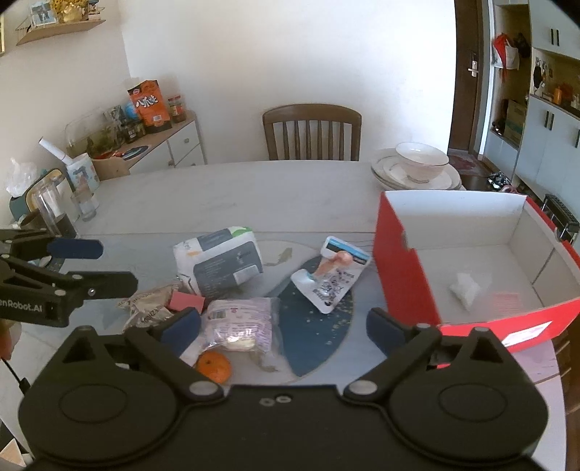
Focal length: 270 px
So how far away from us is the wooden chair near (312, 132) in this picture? 120.3 cm, roughly.
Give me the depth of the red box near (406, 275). Looks like 25.9 cm.
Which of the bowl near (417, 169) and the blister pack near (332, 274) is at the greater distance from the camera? The bowl is further away.
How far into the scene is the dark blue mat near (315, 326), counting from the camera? 31.9 cm from the camera.
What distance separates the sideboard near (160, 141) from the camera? Depth: 96.6 cm.
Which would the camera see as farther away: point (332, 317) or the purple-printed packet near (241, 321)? Point (332, 317) is further away.
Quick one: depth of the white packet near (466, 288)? Close to 30.1 cm.
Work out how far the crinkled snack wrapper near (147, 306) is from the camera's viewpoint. Approximately 30.8 cm.
